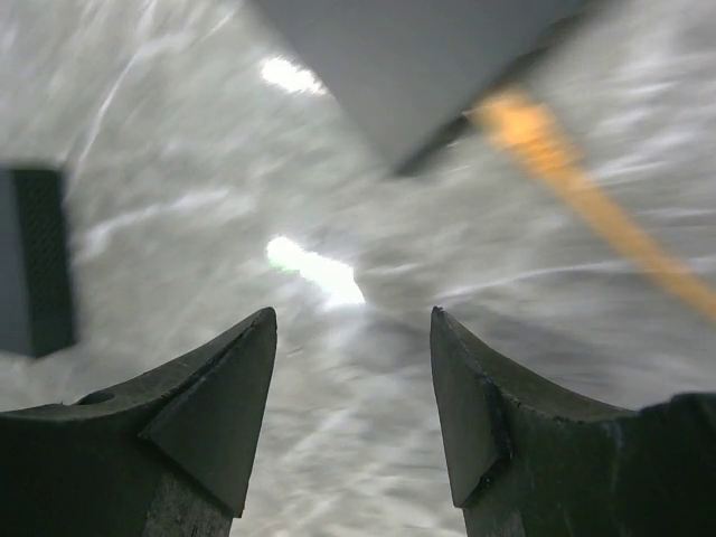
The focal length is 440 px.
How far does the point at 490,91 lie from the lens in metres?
0.16

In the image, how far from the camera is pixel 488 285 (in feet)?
0.57

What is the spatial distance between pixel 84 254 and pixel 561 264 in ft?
0.77

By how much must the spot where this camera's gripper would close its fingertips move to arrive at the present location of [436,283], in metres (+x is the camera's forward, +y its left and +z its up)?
(0.030, -0.034, 0.011)

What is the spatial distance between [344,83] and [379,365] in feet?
0.39

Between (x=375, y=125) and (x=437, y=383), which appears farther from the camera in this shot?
(x=375, y=125)

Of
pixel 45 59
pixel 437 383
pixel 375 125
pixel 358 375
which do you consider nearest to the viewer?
pixel 437 383

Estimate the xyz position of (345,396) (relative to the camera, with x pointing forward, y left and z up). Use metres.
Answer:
(0.201, 0.010, -0.059)

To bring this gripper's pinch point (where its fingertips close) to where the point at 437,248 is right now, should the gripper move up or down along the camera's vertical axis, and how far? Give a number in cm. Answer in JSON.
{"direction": "up", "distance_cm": 2.5}

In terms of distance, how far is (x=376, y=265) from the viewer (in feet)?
0.61

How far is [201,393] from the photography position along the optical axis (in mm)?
84

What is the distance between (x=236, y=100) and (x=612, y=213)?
6.22 inches

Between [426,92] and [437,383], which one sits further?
[426,92]

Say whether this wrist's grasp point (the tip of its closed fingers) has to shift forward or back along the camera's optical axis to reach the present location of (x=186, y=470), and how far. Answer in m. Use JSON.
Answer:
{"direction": "back", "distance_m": 0.072}

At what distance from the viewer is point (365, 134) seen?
0.18m

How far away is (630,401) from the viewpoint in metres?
0.17

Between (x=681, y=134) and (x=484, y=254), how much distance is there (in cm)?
7.6

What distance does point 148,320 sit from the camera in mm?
228

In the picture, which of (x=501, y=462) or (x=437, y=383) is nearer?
(x=501, y=462)

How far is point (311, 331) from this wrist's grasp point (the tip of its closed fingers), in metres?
0.06

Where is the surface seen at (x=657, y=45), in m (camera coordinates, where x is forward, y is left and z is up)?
(0.143, -0.096, 0.073)

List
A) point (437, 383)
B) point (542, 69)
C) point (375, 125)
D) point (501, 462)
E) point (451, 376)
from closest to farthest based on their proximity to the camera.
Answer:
point (501, 462)
point (451, 376)
point (437, 383)
point (542, 69)
point (375, 125)

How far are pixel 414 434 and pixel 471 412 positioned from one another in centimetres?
11.6

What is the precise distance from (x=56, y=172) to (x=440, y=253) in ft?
0.66

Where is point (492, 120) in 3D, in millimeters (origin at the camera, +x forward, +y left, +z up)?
(149, -43, 50)

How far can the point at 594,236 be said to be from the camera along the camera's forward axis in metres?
0.16

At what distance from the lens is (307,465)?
0.700ft
